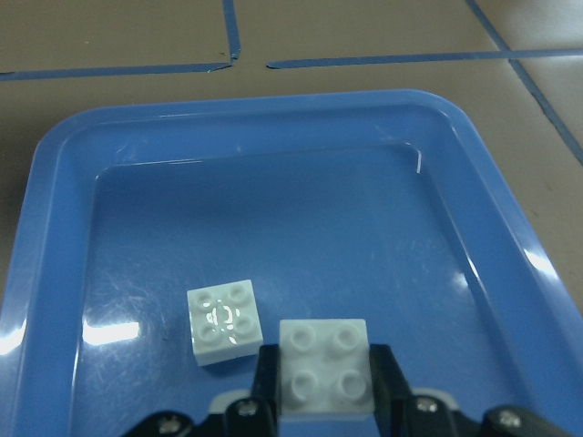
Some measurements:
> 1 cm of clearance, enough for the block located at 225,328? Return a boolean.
false
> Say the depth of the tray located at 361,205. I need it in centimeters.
The tray located at 361,205 sits about 26.8 cm away.
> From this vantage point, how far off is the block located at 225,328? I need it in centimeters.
Around 19.8 cm.
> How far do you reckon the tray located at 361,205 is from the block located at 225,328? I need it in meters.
Looks like 0.118 m.
